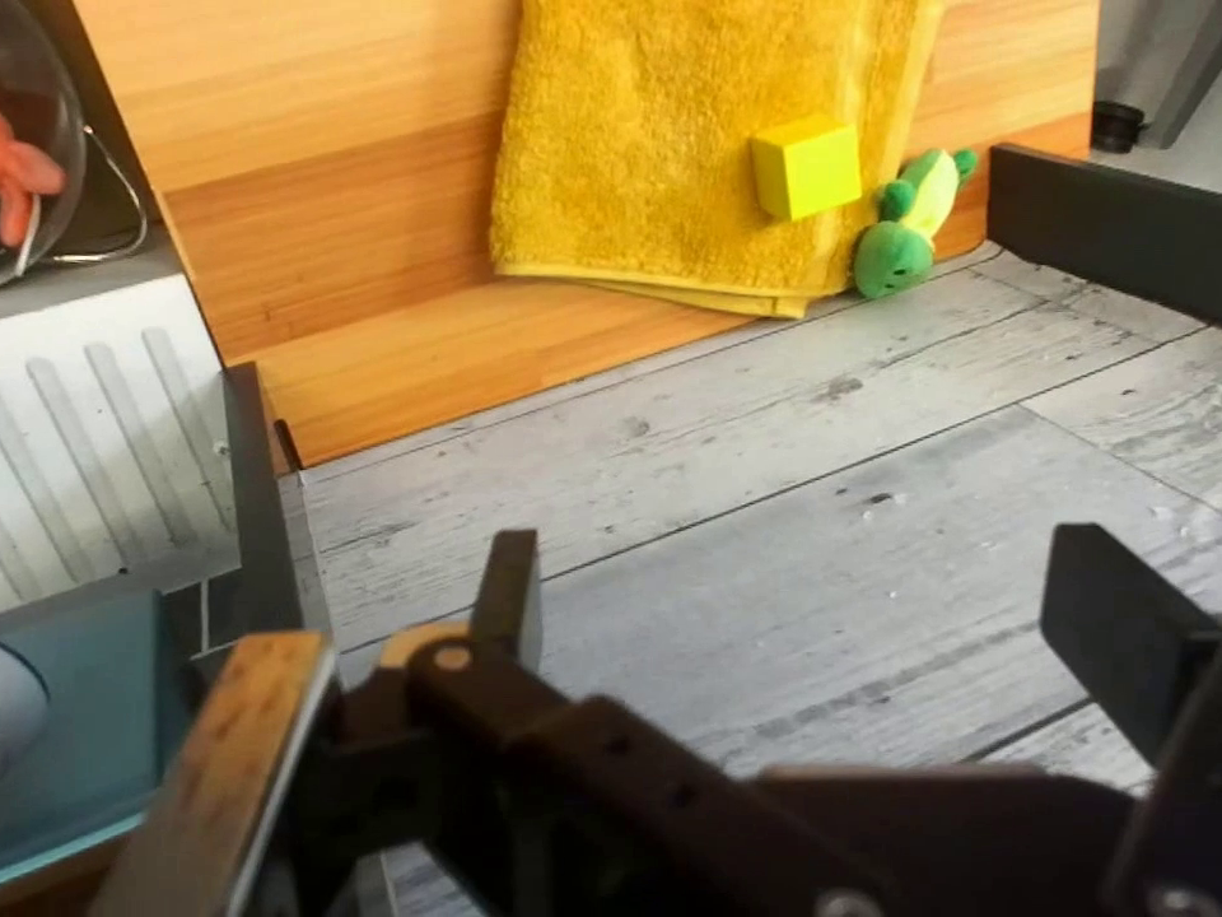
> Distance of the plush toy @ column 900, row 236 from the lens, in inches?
15.2
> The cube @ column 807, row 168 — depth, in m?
0.349
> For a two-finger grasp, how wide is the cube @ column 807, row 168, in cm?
4.1
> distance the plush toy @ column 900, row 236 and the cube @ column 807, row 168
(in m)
0.060
